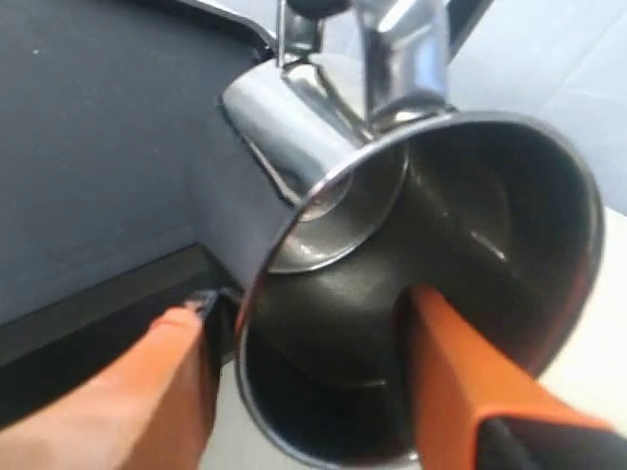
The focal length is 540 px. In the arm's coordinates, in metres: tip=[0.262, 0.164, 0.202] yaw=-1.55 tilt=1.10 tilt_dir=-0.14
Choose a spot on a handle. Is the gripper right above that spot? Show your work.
Handle: at (402, 22)
Spot straight below the gripper: below the picture
Gap right in the picture ≈ -0.005 m
Gap up in the picture ≈ 0.029 m
Picture right, in the arm's axes = (cos(yaw), sin(yaw)) = (cos(-1.55), sin(-1.55)) = (0.021, -1.000)
Picture up, in the arm's axes = (-sin(yaw), cos(yaw)) = (1.000, 0.021)
Move = gap right * picture right + gap up * picture up = -0.005 * (0.021, -1.000) + 0.029 * (1.000, 0.021) = (0.029, 0.006) m
Target = tip + move = (0.262, 0.164) + (0.029, 0.006) = (0.291, 0.170) m
Distance to move = sqrt(0.029^2 + 0.006^2) = 0.030 m
Lined up (within 0.02 m)? 0.030 >= 0.02, so no
